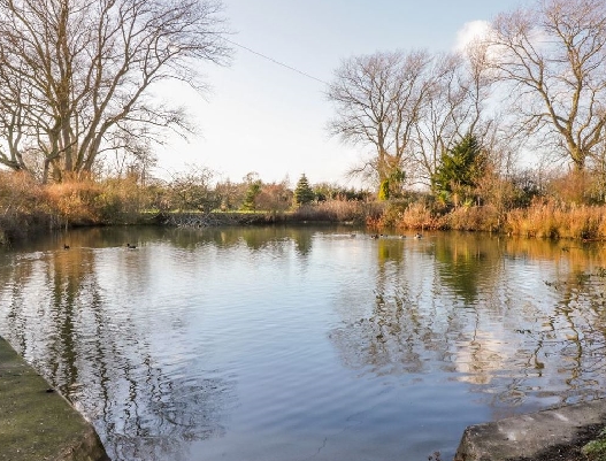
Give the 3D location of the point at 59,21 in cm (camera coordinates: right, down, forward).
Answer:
(-1112, -966, 2705)

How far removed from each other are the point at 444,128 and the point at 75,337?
104ft

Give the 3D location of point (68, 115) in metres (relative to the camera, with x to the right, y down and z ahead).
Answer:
(-10.80, -5.36, 27.27)

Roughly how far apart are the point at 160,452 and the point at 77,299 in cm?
673

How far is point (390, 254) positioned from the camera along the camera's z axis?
18.5 metres

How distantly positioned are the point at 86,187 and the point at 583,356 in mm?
26940

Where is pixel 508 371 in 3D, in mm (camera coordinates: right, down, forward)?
(2386, 1641, 6242)

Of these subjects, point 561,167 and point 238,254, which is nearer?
point 238,254

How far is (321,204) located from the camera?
39428mm

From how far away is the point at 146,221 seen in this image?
34.3 meters

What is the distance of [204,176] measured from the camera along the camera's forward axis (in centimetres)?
3784

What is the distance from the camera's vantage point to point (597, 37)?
85.3 ft

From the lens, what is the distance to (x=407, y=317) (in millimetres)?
9135

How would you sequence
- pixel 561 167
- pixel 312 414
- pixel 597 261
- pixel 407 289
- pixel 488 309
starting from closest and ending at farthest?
pixel 312 414 < pixel 488 309 < pixel 407 289 < pixel 597 261 < pixel 561 167

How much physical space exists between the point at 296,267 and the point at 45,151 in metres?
18.9

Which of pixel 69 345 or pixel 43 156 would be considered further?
pixel 43 156

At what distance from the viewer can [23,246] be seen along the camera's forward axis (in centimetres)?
2058

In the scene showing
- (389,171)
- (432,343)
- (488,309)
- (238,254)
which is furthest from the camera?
(389,171)

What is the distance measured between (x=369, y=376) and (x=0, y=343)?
162 inches

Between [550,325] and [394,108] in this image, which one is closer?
[550,325]

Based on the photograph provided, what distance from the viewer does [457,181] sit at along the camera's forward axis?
105 feet

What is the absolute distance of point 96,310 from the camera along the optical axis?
9796 mm

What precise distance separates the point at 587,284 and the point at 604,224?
10601mm
